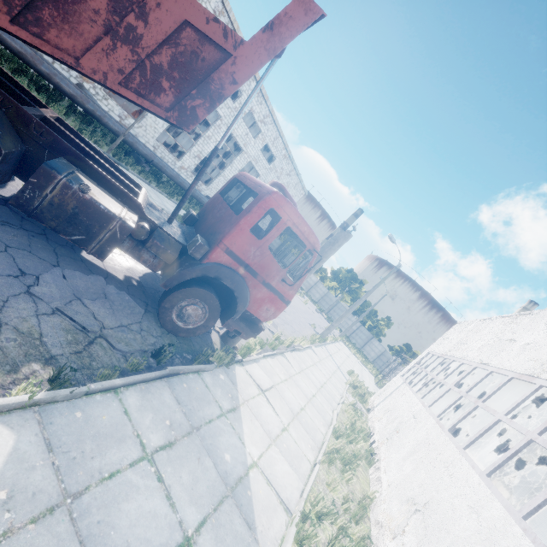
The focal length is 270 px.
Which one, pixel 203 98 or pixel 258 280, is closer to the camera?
pixel 203 98

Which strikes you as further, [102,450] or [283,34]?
[283,34]

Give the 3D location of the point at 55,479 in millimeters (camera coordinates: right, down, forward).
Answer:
(-2043, 1931, 2559)

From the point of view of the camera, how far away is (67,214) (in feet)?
13.3

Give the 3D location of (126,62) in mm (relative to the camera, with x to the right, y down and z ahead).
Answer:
(-1913, -2750, 3570)

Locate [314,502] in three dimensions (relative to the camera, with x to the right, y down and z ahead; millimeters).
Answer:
(802, 4519, 5406)

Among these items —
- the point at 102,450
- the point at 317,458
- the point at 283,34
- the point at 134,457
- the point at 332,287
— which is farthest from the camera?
the point at 332,287

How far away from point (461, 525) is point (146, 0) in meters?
8.94

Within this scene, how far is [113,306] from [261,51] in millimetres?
4901

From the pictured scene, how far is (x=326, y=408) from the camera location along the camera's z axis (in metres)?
10.4

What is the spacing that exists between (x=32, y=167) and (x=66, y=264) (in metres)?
1.65

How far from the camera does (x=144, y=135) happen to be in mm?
20047

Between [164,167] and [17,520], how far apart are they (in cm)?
1877

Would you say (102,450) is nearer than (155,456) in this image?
Yes

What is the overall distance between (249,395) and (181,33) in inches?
268

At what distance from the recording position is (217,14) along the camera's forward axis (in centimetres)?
1761

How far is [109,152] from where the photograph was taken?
44.2ft

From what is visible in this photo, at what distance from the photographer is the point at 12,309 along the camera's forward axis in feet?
11.5

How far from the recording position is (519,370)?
285 inches

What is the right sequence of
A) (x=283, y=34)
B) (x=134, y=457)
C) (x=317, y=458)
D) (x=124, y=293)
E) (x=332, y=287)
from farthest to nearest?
(x=332, y=287), (x=317, y=458), (x=124, y=293), (x=283, y=34), (x=134, y=457)

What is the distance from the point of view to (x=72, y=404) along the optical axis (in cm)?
319

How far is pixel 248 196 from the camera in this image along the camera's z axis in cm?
786

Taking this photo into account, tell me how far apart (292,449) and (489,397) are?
556 centimetres
